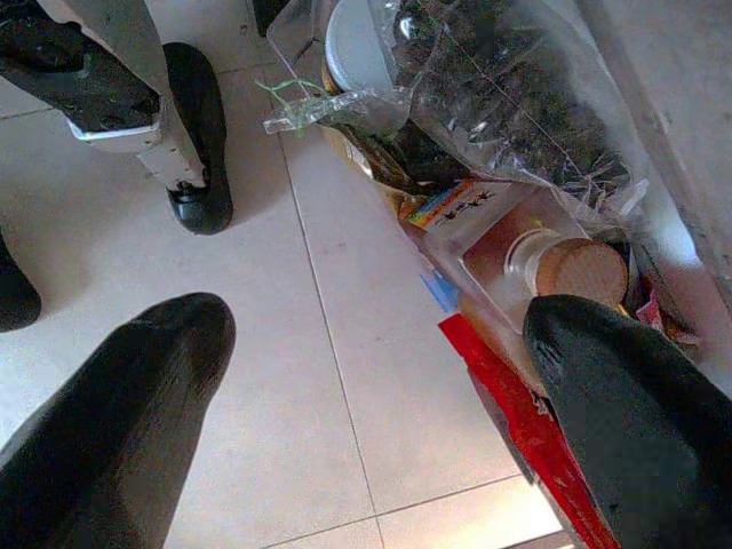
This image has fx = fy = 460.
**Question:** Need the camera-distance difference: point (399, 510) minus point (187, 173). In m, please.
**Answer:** approx. 0.199 meters

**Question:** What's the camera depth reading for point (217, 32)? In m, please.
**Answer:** approx. 0.542 meters

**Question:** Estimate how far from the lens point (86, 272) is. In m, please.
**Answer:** approx. 0.580 meters

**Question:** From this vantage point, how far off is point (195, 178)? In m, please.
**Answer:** approx. 0.539 meters

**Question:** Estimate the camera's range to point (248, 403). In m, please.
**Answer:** approx. 0.645 meters

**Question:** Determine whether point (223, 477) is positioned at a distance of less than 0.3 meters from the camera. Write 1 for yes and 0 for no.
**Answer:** 0

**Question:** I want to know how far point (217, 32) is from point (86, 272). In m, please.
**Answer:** approx. 0.336 meters

